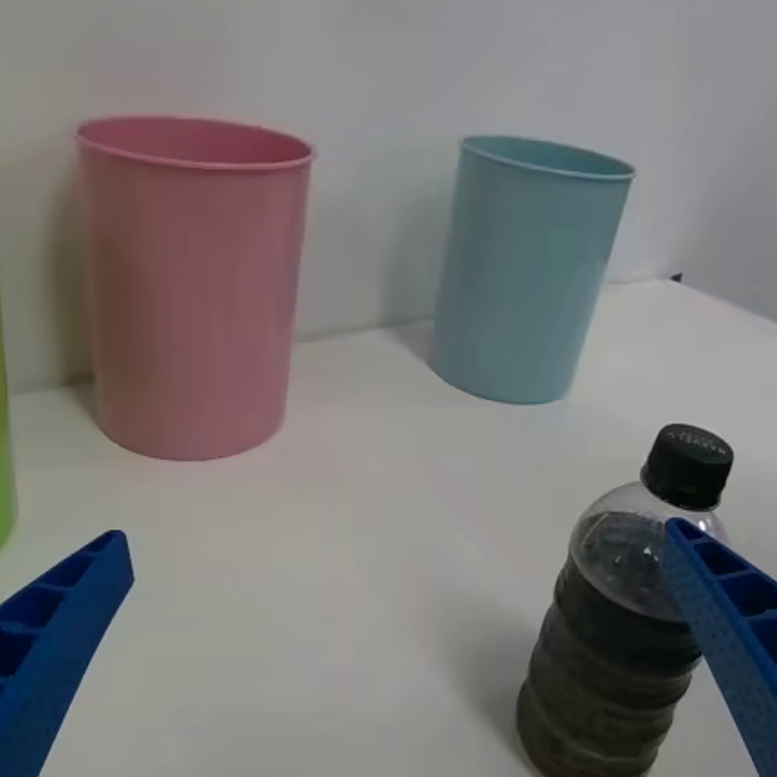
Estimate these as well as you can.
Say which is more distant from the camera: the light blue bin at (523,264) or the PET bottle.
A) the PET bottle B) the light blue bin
B
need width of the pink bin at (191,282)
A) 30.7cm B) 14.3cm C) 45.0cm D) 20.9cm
B
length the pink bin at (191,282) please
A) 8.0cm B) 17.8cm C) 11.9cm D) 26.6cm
D
